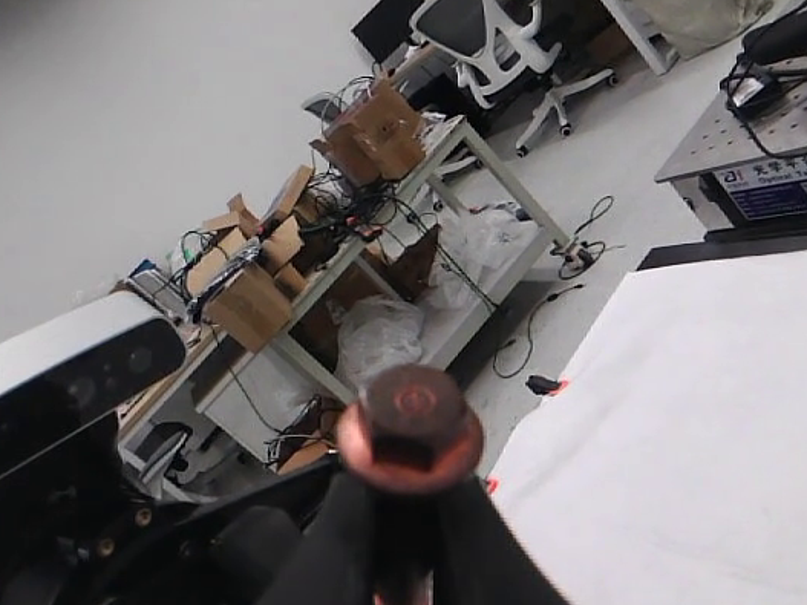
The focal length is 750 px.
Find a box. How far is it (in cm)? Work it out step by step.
Position in the image: (251, 310)
Edges: (227, 284), (275, 333)
Size in pixels = sqrt((275 - 227)**2 + (333 - 284)**2) = 69 px
Physical size ~ 21.1 cm
Distance from the camera = focal length * physical size / size in pixels = 750 * 21.1 / 69 = 229.3 cm
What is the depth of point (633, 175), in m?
3.04
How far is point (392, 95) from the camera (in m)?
2.64
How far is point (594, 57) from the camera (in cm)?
431.4
